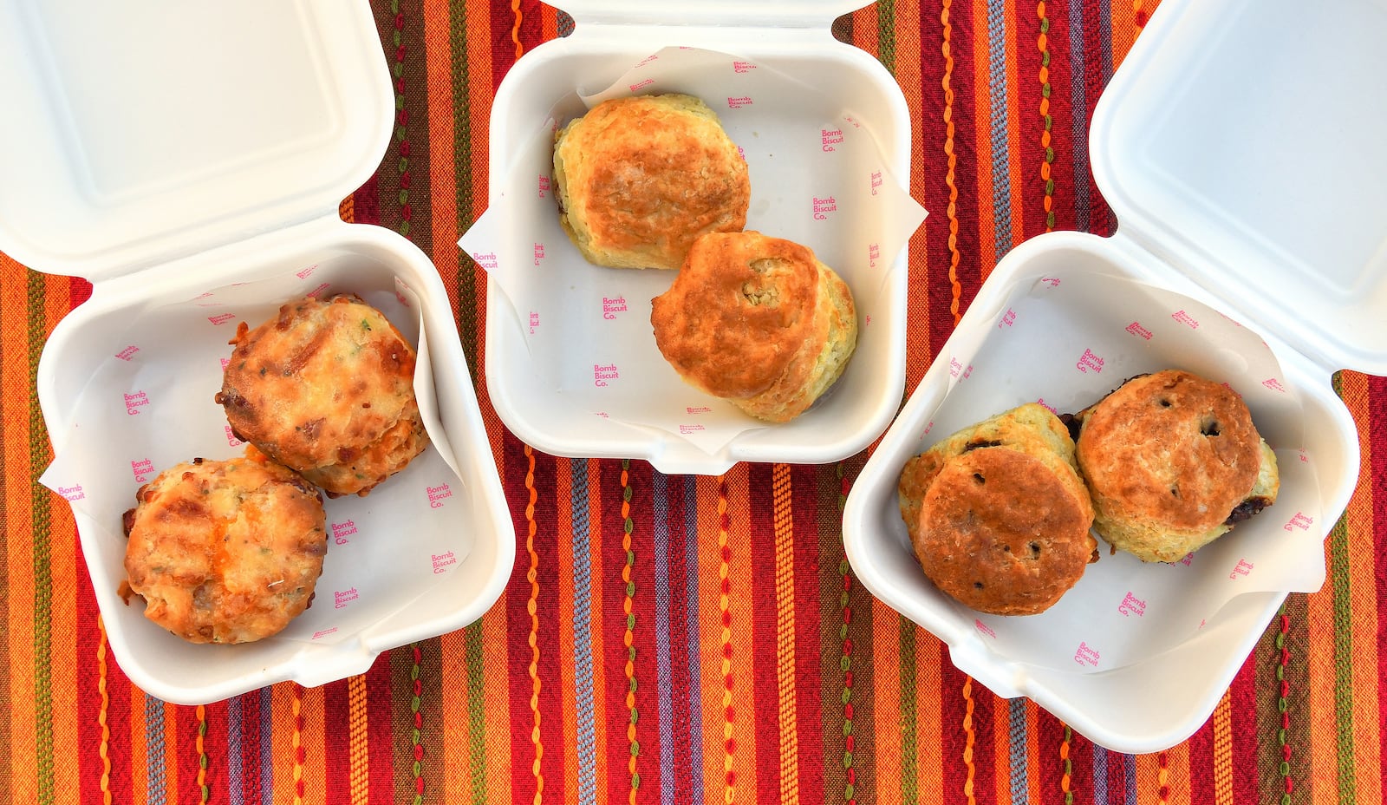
(1) Please determine how far apart the biscuit seen at (326,392) and the golden brown biscuit seen at (1000,513) are. In millimetres, please. Tell me briefly.
Solution: Roughly 238 mm.
(2) Would you mind estimating how wide the biscuit seen at (326,392) is? In millimetres, please. Tell me briefly.
Solution: roughly 77 mm
(3) What would you say the width of the golden brown biscuit seen at (1000,513) is? In millimetres, please. Tell me briefly.
Solution: Best guess: 68 mm.
